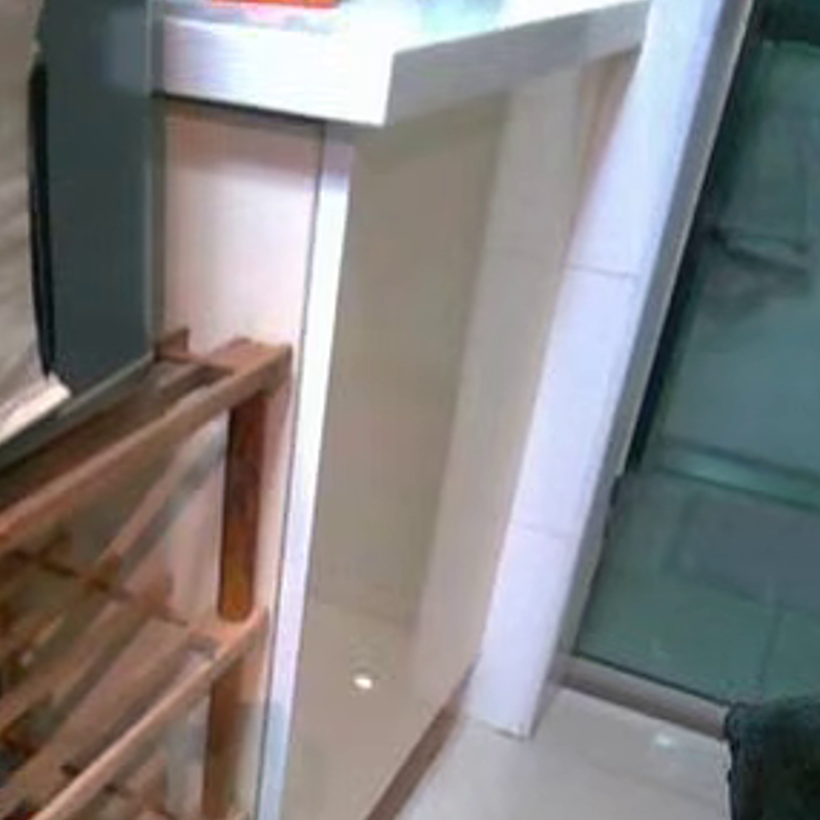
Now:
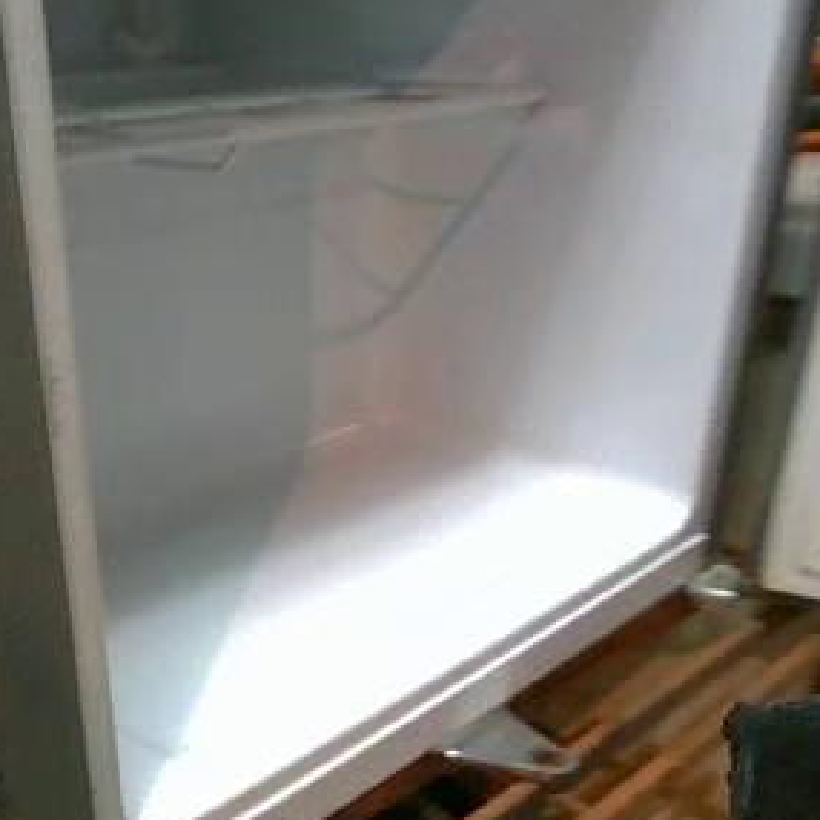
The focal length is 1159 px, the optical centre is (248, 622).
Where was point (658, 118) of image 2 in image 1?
out of view
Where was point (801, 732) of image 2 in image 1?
on the gripper
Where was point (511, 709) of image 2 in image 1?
out of view
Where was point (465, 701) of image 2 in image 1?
out of view
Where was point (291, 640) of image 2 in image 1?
out of view
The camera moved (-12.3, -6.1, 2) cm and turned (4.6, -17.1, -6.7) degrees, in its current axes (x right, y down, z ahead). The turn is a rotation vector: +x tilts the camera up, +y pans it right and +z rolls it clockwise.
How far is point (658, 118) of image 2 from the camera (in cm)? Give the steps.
Match in image 1: out of view, so can't triangulate
Estimated depth ≈ 48.8 cm
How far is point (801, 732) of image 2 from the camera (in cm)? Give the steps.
Match in image 1: it moves with the camera, so can't triangulate
Estimated depth ≈ 9.0 cm
